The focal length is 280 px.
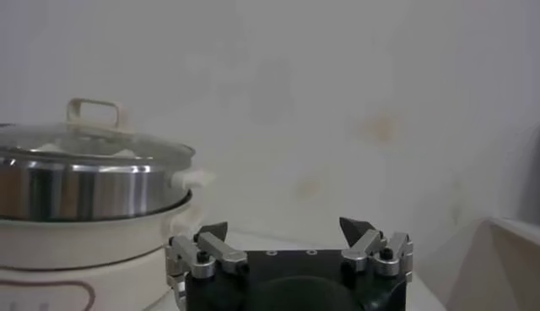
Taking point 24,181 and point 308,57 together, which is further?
point 308,57

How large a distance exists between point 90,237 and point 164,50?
1.870 feet

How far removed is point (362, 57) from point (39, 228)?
2.185ft

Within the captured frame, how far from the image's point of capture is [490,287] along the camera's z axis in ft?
2.256

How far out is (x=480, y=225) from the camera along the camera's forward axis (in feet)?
2.220

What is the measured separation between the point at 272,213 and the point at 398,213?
318 millimetres

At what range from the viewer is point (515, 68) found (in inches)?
24.86

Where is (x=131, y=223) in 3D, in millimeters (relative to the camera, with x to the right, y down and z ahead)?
(-169, 75, 332)

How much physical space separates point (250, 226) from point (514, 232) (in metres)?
0.592

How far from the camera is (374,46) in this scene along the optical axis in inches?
25.58

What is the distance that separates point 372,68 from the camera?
0.657 m

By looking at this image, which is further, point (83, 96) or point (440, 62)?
point (83, 96)

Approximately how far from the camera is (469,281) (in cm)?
69.4

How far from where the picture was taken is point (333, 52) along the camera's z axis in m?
0.661

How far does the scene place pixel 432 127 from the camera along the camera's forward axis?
26.00 inches

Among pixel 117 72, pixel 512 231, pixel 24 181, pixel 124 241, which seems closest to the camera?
pixel 24 181

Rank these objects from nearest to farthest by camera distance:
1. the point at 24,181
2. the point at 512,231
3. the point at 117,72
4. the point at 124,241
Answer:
1. the point at 24,181
2. the point at 124,241
3. the point at 512,231
4. the point at 117,72

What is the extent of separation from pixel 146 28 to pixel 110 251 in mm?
623

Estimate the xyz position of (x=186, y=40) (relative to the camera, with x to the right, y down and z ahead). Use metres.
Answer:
(-0.223, -0.312, 0.722)

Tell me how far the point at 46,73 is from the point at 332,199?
33.08 inches

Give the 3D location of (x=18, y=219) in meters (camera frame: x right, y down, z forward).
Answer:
(-0.261, 0.060, 0.283)

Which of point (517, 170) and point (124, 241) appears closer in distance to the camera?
point (124, 241)

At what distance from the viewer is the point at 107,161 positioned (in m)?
0.311
